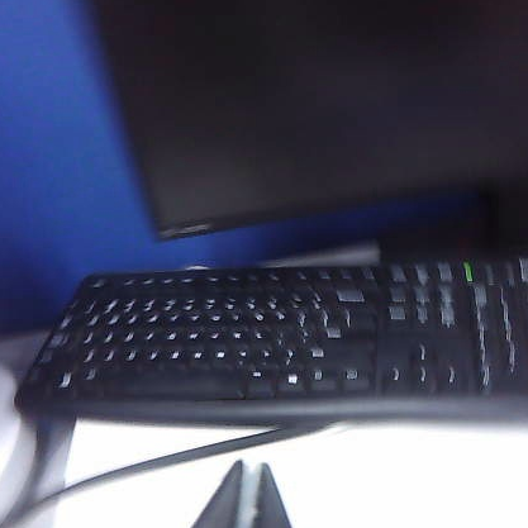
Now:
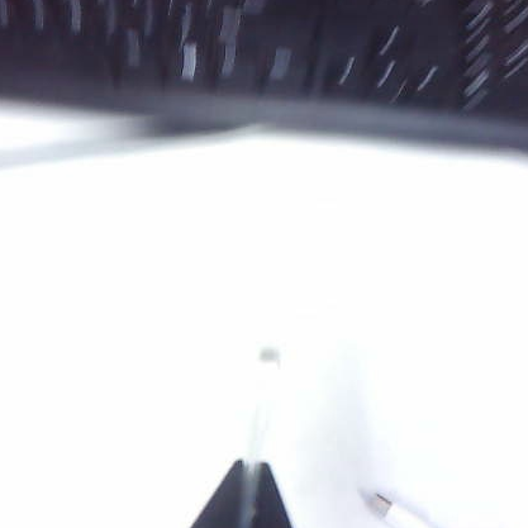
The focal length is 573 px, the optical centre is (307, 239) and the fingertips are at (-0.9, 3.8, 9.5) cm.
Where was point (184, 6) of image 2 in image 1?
[287, 350]
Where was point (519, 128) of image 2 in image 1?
[525, 403]
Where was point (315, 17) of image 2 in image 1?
[371, 345]
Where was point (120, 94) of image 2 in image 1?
[247, 410]
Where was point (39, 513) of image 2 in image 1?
out of view
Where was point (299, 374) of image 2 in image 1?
out of view
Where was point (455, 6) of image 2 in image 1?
[468, 326]
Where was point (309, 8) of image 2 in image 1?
[366, 341]
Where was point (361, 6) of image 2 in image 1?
[402, 334]
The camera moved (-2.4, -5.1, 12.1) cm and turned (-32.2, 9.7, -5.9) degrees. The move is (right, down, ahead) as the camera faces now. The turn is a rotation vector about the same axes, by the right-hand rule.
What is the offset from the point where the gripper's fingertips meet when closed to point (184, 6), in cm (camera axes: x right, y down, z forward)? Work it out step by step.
In image 1: (287, 350)
Lens distortion: small
Without the rotation = (287, 350) rotated by (32.2, -9.7, 5.9) degrees = (188, 6)
Shift in x = 188 - 184 = 4 px, too small to triangulate
Depth: about 28.6 cm
Right of the camera = (x - centre x) * depth / focal length = (184 - 307) * 28.6 / 573 = -6.1 cm
Down from the camera = (y - centre y) * depth / focal length = (6 - 239) * 28.6 / 573 = -11.6 cm
Offset = (right, down, depth) - fingertips = (-6.1, -11.6, 28.6) - (-0.9, 3.8, 9.5) = (-5.2, -15.4, 19.1) cm
If I closed now, would that point be between the fingertips? no
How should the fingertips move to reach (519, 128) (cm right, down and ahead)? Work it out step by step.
In image 1: (525, 403)
Lens distortion: small
Without the rotation = (525, 403) rotated by (32.2, -9.7, 5.9) degrees = (416, 88)
Shift in x = 416 - 519 = -103 px
Pixels from centre = 416 - 307 = 109 px
Depth = (focal length * move right - pixels from centre * move ahead) / shift = (573 * (-2.4) - 109 * 12.1) / (-103) = (-1375.2 - 1318.9) / (-103) = -2694.1 / (-103) = 26.2 cm
Right of the camera = (x - centre x) * depth / focal length = (519 - 307) * 26.2 / 573 = 9.7 cm
Down from the camera = (y - centre y) * depth / focal length = (128 - 239) * 26.2 / 573 = -5.1 cm
Offset = (right, down, depth) - fingertips = (9.7, -5.1, 26.2) - (-0.9, 3.8, 9.5) = (10.6, -8.9, 16.7) cm
If I closed now, would that point be between the fingertips? no
